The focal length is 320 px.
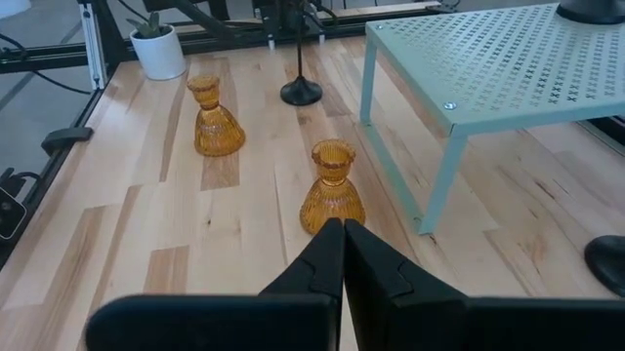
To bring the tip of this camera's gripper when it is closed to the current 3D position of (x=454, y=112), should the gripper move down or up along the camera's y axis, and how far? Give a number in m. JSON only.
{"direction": "up", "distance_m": 0.067}

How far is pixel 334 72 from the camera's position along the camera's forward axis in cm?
57.4

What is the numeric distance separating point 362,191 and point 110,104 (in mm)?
438

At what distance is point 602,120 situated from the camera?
16.98 inches

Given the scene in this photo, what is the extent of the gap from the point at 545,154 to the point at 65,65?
0.832 m

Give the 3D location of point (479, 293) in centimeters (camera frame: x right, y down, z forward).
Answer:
(14.6, 10.1, 27.7)

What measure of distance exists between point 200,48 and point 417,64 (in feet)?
1.665

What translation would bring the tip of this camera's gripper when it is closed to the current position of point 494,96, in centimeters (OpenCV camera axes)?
(13.2, -8.3, 13.8)

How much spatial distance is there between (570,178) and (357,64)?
377mm

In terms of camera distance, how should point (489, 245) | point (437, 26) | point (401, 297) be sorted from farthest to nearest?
point (437, 26) > point (489, 245) > point (401, 297)

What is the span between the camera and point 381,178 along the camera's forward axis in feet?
1.249

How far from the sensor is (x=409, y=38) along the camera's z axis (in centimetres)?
33.2

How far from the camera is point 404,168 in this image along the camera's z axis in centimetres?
39.2

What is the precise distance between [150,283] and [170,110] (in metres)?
0.299

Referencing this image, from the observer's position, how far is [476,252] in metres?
0.307

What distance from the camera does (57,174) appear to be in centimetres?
40.1

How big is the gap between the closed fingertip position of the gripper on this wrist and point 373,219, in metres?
0.237

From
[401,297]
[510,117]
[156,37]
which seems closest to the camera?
[401,297]

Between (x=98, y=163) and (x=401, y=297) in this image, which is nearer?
(x=401, y=297)

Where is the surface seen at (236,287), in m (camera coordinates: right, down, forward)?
(-0.069, 0.099, 0.288)

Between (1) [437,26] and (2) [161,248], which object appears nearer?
(2) [161,248]

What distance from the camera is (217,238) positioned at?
0.325 m

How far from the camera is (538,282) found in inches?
11.15

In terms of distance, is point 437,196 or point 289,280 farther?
point 437,196

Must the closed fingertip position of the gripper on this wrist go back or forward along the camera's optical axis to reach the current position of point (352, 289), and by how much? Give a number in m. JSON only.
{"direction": "back", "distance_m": 0.021}

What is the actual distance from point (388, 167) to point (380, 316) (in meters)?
0.341

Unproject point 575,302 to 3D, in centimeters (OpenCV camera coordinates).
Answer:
(3.0, 1.4, 3.6)
